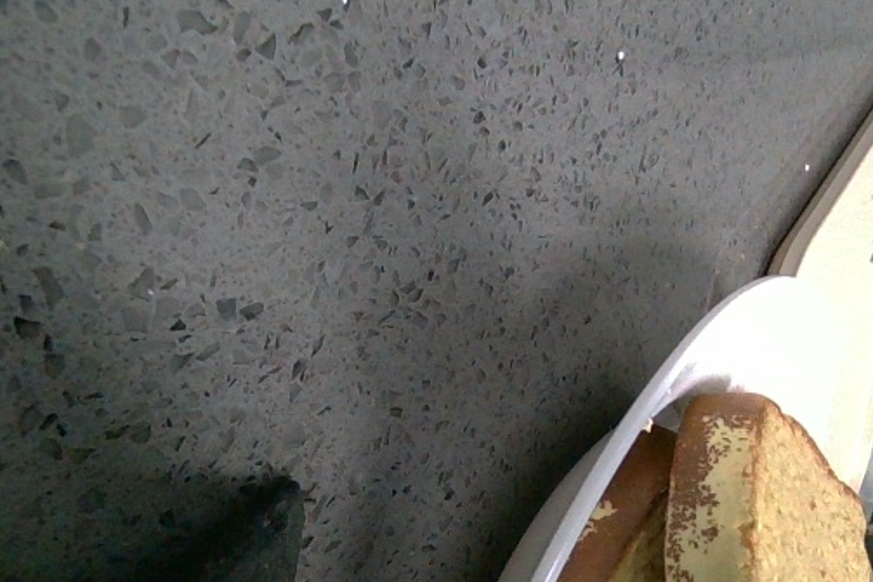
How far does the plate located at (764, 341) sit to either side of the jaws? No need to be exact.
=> right: 5 cm
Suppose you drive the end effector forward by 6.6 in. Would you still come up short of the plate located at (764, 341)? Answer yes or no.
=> no
